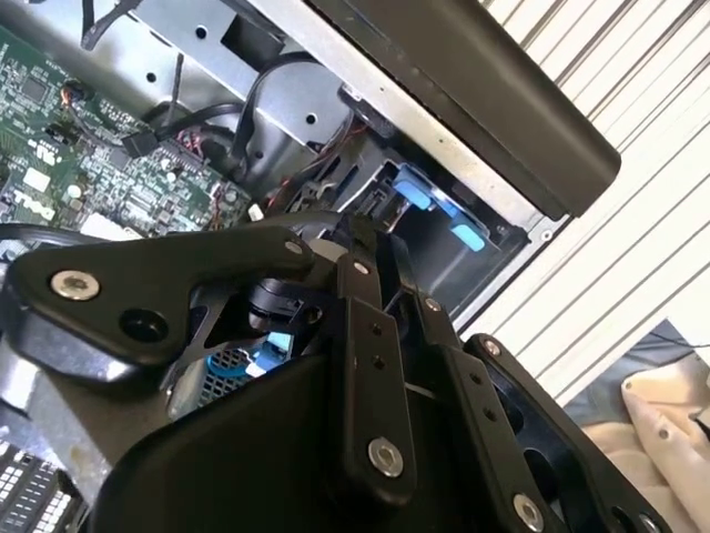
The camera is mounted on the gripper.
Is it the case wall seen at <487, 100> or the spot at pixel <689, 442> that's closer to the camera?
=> case wall seen at <487, 100>
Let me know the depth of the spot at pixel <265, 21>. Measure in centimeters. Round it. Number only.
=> 18
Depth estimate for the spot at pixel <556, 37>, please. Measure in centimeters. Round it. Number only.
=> 30
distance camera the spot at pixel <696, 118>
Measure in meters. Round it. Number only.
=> 0.34
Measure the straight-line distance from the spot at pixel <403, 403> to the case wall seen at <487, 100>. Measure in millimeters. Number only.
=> 119
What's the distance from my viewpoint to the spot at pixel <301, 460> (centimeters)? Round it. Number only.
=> 7
